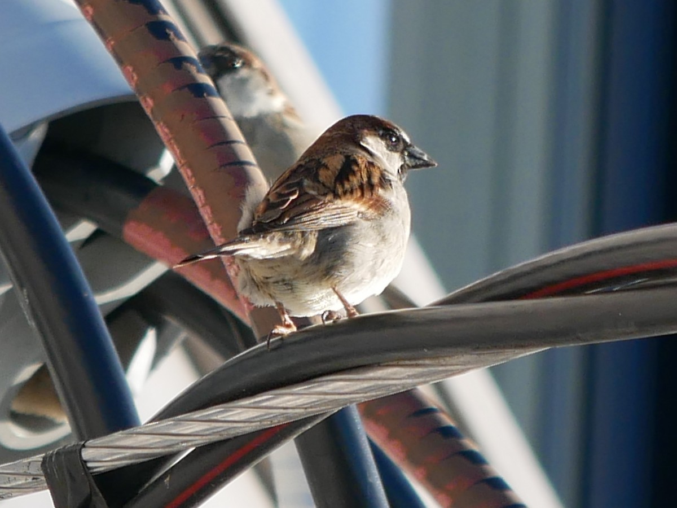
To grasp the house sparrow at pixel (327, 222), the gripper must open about 0.055 meters.
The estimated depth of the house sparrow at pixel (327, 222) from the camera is 0.599 meters.
